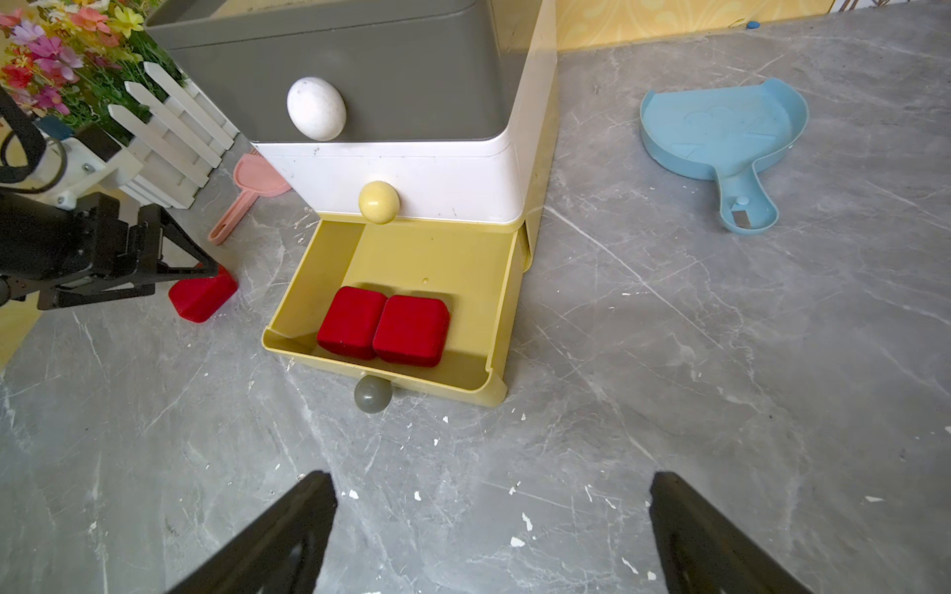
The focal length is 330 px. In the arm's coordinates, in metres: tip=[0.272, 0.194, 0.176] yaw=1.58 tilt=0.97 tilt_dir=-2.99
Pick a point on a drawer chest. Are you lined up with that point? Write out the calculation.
Drawer chest: pixel (411, 170)
Where the gripper would land, going straight down: (535, 489)
Gap right in the image: about -0.058 m
Gap up in the image: about 0.173 m
Image right, in the arm's axes = (cos(yaw), sin(yaw)) = (cos(1.58), sin(1.58)) = (-0.009, 1.000)
Image up, in the arm's axes = (-sin(yaw), cos(yaw)) = (-1.000, -0.009)
Move = gap right * image right + gap up * image up = -0.058 * (-0.009, 1.000) + 0.173 * (-1.000, -0.009) = (-0.172, -0.060) m
Target = tip + move = (0.272, 0.194) + (-0.172, -0.060) = (0.100, 0.134) m
Length of the move = sqrt((-0.172)^2 + (-0.060)^2) = 0.182 m
Lined up (within 0.02 m)? 0.182 >= 0.02, so no
